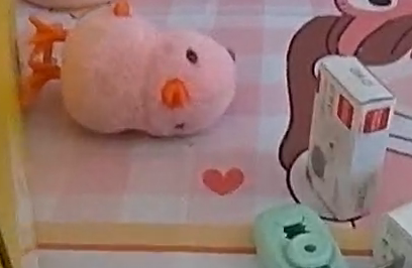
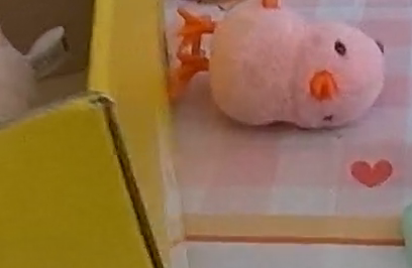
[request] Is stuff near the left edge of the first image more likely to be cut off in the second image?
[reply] No.
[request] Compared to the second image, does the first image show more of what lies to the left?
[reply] No.
